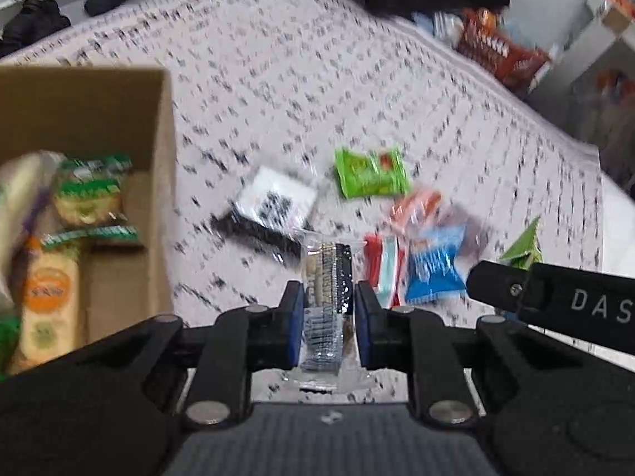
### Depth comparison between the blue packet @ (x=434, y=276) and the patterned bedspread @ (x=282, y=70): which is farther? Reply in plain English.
Between the blue packet @ (x=434, y=276) and the patterned bedspread @ (x=282, y=70), the more distant from the lens is the patterned bedspread.

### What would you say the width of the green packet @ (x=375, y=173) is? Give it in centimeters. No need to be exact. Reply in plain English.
The estimated width of the green packet @ (x=375, y=173) is 4 cm.

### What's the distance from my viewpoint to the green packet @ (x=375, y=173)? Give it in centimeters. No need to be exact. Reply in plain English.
The camera is separated from the green packet @ (x=375, y=173) by 35 cm.

